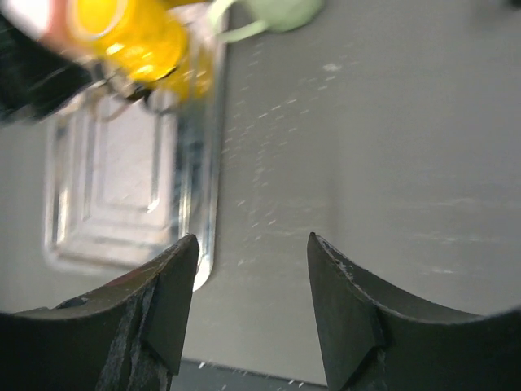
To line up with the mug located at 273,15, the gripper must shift right.
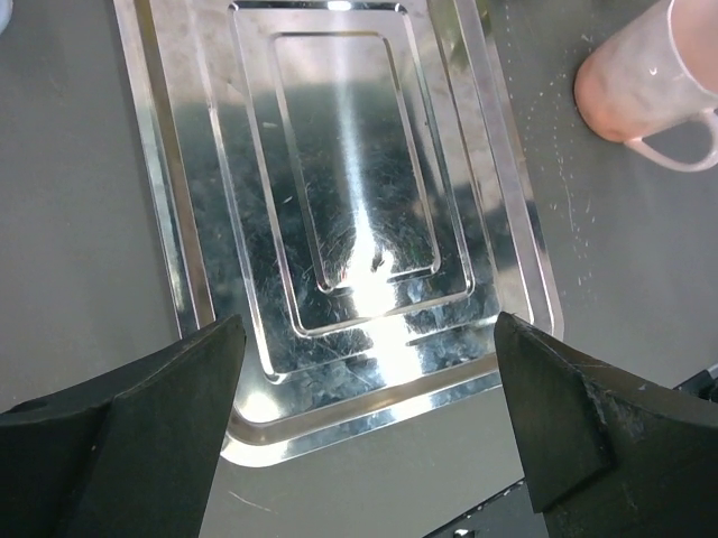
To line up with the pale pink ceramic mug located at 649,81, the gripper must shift right.
